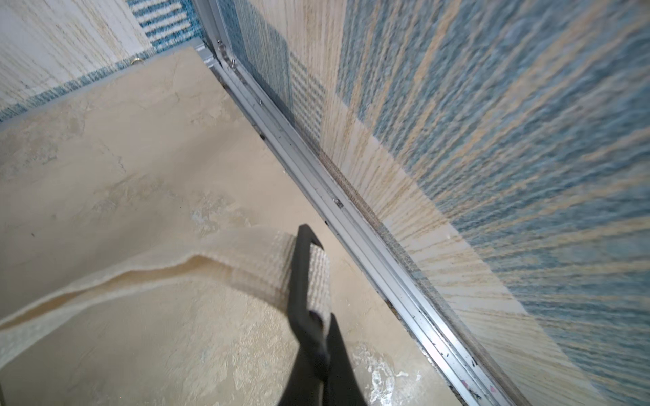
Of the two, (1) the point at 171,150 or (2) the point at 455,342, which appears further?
(1) the point at 171,150

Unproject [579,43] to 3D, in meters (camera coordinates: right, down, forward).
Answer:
(0.093, -0.053, 0.082)

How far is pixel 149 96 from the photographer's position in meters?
0.33

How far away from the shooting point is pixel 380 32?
0.489 feet

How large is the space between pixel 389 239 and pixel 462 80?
21.9 centimetres

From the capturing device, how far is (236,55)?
0.42 metres

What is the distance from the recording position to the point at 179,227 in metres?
0.27

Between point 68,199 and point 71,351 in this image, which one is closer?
point 71,351

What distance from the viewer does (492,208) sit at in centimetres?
15.0

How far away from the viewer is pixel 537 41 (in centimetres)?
9.0

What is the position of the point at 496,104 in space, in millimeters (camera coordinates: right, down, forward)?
(88, -45, 115)

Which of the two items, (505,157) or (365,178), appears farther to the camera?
(365,178)

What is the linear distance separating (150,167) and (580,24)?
38.2 centimetres

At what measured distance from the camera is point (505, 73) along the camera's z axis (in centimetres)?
10.5

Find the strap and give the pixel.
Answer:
[245,260]

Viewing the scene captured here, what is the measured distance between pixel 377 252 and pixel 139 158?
0.34m

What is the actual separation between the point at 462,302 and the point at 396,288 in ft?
0.26

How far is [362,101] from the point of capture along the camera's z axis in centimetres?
20.3
